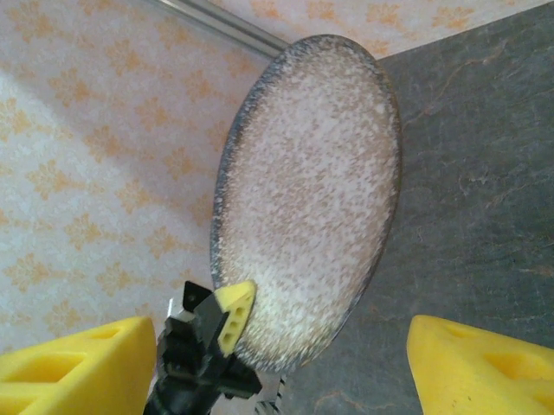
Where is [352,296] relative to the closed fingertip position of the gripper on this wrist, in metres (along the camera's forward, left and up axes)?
(0.104, -0.042, -0.018)

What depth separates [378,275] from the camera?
20.85 inches

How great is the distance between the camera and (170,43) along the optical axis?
0.567 metres

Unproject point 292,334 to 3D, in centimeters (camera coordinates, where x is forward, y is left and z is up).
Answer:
(24.6, -0.8, -9.4)

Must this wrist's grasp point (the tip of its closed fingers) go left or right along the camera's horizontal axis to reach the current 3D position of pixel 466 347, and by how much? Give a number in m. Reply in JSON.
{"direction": "right", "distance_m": 0.039}

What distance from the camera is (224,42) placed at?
0.613m

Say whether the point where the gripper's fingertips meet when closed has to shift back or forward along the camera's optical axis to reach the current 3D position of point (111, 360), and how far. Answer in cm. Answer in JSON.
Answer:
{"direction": "back", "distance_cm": 2.4}

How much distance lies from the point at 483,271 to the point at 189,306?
1.125ft

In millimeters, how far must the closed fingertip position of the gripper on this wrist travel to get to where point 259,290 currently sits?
218

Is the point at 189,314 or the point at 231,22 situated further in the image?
the point at 231,22

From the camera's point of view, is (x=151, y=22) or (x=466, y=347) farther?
(x=151, y=22)

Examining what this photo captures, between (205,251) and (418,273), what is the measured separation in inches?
14.86

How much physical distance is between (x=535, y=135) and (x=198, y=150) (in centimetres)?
49.6

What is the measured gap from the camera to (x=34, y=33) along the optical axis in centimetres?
47.5

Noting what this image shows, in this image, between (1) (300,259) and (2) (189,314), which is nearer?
(1) (300,259)

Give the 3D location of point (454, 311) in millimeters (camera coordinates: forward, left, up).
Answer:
(419, -217, -134)

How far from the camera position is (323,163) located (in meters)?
0.254

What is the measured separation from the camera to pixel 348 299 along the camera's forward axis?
0.654ft

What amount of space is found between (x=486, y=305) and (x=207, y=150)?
0.490m

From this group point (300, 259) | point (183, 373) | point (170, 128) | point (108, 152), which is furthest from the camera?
point (170, 128)

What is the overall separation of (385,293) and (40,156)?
0.554 meters

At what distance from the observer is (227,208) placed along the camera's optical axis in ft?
1.293

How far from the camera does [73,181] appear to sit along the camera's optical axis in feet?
1.708

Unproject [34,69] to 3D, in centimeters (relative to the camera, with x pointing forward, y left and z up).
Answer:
(47.9, 35.2, 19.3)

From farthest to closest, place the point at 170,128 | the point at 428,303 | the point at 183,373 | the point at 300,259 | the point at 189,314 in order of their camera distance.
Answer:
the point at 170,128, the point at 428,303, the point at 189,314, the point at 183,373, the point at 300,259

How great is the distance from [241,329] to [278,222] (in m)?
0.102

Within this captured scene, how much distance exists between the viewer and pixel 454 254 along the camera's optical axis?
43.4 cm
